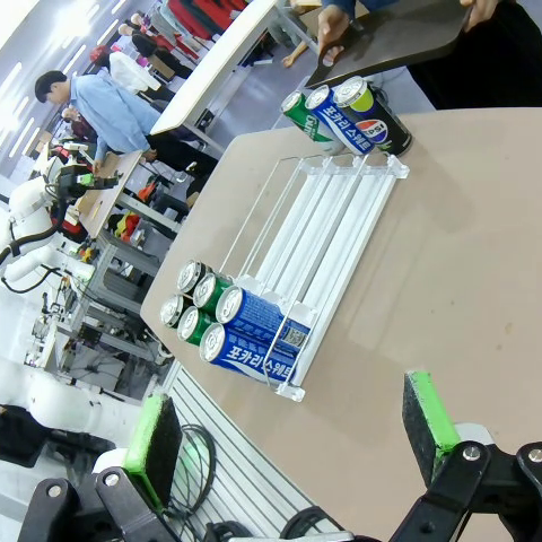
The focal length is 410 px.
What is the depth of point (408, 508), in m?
0.388
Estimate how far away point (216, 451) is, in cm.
85.2
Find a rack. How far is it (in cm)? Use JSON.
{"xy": [300, 262], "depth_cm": 67.0}
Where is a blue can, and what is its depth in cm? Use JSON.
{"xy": [243, 311], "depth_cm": 49.7}
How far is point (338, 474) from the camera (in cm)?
46.3
